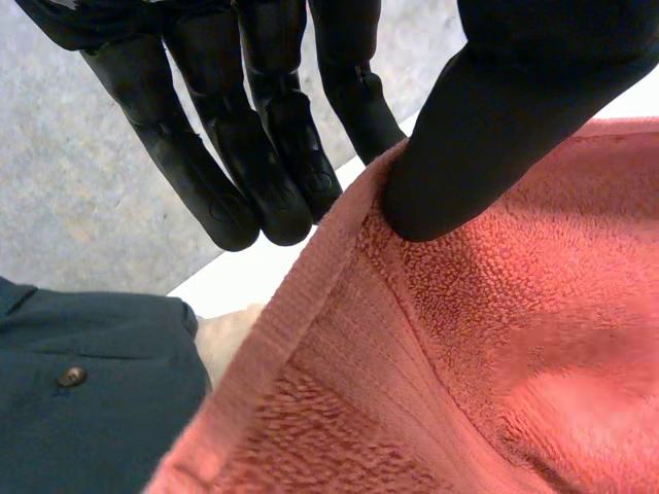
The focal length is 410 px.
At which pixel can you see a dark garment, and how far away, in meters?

x=94, y=402, 0.26 m

